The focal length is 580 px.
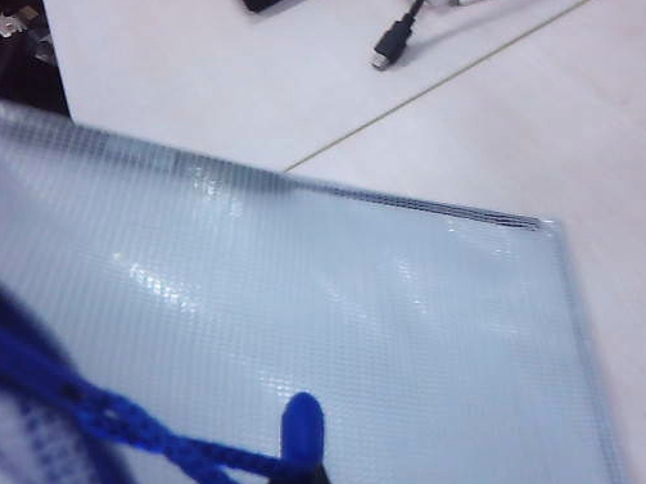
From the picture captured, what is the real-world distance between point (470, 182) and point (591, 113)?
88 millimetres

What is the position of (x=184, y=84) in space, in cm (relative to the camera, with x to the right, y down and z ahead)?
(-11.4, -13.0, 49.3)

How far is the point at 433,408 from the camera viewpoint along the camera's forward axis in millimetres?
279

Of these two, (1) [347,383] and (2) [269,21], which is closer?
(1) [347,383]

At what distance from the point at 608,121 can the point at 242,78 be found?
10.84 inches

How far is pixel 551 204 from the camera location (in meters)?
0.333

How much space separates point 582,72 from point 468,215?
0.130 meters

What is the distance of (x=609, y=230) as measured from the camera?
314 millimetres

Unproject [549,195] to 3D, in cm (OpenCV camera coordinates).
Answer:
(13.3, -2.7, 33.7)

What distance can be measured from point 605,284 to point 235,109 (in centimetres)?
29.5

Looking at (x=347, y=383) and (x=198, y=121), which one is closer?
(x=347, y=383)

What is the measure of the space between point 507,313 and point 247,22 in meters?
0.347

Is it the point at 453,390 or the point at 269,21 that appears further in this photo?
the point at 269,21

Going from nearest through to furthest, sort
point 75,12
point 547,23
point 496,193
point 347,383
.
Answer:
point 347,383 → point 496,193 → point 547,23 → point 75,12

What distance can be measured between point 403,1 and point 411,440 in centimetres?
34.5

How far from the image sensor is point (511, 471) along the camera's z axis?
259 mm

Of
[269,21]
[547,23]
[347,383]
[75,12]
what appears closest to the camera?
[347,383]

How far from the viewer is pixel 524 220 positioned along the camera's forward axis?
0.333m

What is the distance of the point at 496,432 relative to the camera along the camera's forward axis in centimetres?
26.8

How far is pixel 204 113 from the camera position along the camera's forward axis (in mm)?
466

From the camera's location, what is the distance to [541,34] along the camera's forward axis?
40.4 cm

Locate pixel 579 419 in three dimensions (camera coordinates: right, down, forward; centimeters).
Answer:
(12.2, 8.4, 27.0)

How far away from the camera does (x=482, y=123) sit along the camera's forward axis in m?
0.379
